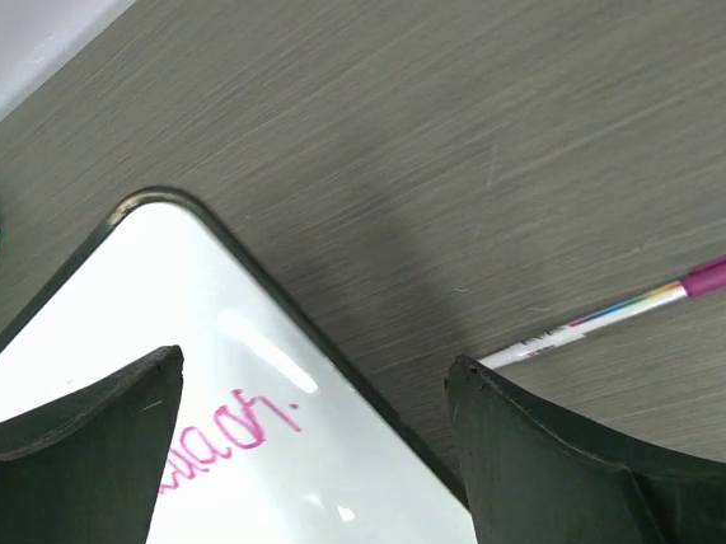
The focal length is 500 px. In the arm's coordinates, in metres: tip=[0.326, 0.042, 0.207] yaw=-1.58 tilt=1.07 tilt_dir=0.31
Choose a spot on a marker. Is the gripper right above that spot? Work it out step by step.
Marker: at (707, 278)
Where the gripper would land: (466, 363)
Offset right in the image ≈ 0.125 m
Offset up in the image ≈ 0.043 m
Image right, in the arm's axes = (cos(yaw), sin(yaw)) = (cos(-1.58), sin(-1.58)) = (-0.009, -1.000)
Image up, in the arm's axes = (-sin(yaw), cos(yaw)) = (1.000, -0.009)
Move = offset right · image right + offset up · image up = 0.125 · (-0.009, -1.000) + 0.043 · (1.000, -0.009) = (0.042, -0.125) m
New position = tip + move = (0.326, 0.042) + (0.042, -0.125) = (0.368, -0.083) m
Length of the move = √(0.042² + (-0.125)²) = 0.132 m
Lined up (within 0.02 m)? 0.132 ≥ 0.02, so no
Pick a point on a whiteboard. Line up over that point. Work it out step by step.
Whiteboard: at (298, 502)
Where the gripper would land: (466, 363)
Offset right in the image ≈ -0.056 m
Offset up in the image ≈ -0.068 m
Image right, in the arm's axes = (cos(yaw), sin(yaw)) = (cos(-1.58), sin(-1.58)) = (-0.009, -1.000)
Image up, in the arm's axes = (-sin(yaw), cos(yaw)) = (1.000, -0.009)
Move = offset right · image right + offset up · image up = -0.056 · (-0.009, -1.000) + (-0.068) · (1.000, -0.009) = (-0.067, 0.057) m
New position = tip + move = (0.326, 0.042) + (-0.067, 0.057) = (0.259, 0.099) m
Length of the move = √((-0.067)² + 0.057²) = 0.088 m
Lined up to begin with (within 0.02 m)? 0.088 ≥ 0.02, so no
